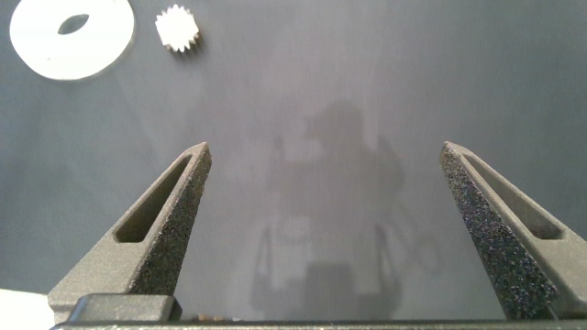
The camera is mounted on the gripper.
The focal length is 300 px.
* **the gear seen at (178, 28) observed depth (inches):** 12.5
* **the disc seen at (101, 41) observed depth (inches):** 13.3
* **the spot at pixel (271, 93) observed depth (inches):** 12.3
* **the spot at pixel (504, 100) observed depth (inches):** 11.7
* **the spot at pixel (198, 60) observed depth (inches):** 13.0
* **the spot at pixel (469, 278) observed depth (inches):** 9.9
